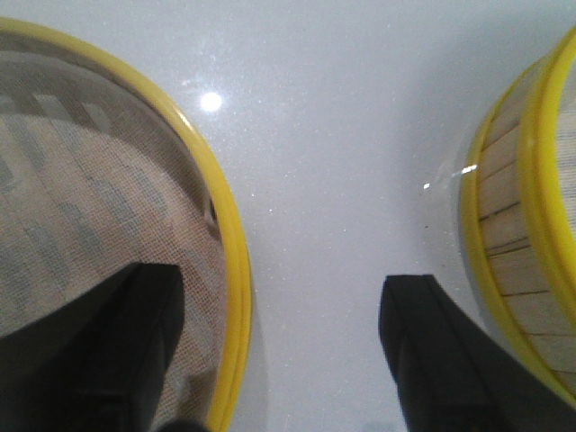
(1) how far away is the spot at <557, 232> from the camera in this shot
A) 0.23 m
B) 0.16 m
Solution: B
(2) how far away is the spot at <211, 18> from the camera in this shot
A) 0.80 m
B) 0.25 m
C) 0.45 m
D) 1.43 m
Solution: B
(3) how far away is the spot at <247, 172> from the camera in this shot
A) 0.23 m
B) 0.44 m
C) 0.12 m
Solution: A
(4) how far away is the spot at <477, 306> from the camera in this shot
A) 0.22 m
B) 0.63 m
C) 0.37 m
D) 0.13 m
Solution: A
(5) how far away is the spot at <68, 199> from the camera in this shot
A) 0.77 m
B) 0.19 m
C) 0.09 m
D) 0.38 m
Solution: B
